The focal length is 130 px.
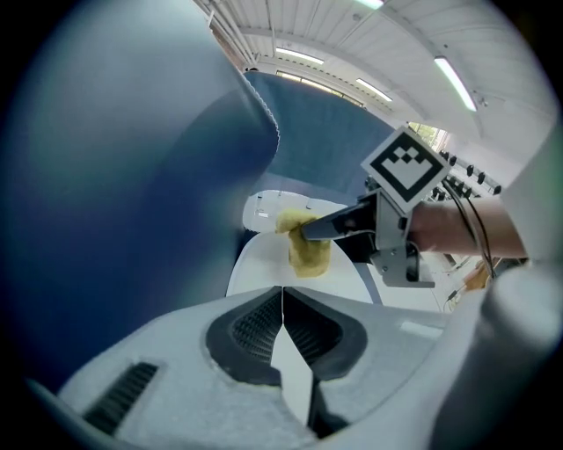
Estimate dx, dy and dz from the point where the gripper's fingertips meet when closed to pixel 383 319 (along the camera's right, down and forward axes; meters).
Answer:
(0.044, -0.004, -0.062)

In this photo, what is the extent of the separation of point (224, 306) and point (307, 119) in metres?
0.365

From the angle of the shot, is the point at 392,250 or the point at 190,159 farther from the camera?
the point at 392,250

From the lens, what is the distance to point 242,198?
22.5 centimetres

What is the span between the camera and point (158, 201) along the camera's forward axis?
2.61 inches

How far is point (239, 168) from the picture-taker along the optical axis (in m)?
0.179

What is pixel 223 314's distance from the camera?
0.061 metres

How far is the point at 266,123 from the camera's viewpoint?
191 mm

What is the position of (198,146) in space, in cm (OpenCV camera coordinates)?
(-7.2, -6.6, 9.5)

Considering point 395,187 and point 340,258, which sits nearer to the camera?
point 395,187

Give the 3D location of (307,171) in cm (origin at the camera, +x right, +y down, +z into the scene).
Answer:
(7.5, -14.6, 36.5)

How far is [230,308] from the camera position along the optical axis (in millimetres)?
68

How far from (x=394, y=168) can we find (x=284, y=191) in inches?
13.71

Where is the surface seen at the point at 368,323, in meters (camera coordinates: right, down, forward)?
(0.042, 0.049, 0.048)

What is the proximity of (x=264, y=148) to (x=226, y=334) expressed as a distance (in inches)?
9.79

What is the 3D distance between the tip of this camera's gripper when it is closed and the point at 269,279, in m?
0.139

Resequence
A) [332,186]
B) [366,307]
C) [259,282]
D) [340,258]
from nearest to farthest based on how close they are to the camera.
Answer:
[366,307] < [259,282] < [340,258] < [332,186]

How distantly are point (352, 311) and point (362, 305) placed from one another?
10mm

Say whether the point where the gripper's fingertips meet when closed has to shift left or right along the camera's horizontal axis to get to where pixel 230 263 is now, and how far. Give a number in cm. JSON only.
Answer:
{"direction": "left", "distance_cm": 9.7}

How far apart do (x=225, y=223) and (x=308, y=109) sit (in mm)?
305

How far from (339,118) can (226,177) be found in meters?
0.302

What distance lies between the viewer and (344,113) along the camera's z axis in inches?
9.75

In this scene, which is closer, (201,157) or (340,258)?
(201,157)

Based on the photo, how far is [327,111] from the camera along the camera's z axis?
9.75 inches

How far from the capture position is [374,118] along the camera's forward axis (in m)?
0.243

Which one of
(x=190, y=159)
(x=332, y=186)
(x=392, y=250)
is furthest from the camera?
(x=332, y=186)

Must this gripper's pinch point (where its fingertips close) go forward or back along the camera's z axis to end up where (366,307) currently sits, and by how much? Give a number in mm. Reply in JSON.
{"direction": "back", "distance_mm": 48}
